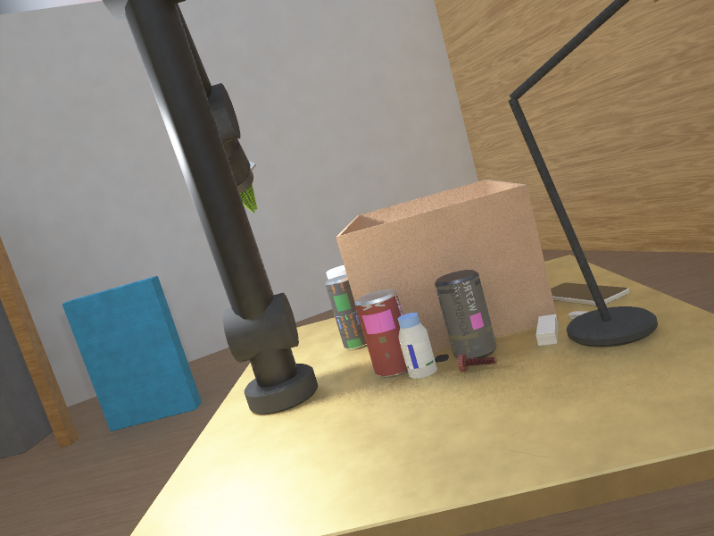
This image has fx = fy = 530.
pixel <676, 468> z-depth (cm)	45.2
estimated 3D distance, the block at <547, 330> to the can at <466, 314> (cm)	11.8
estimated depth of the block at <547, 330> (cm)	76.0
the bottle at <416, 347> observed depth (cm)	75.9
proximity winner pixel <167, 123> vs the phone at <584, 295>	pixel <167, 123>
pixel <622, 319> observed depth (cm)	72.2
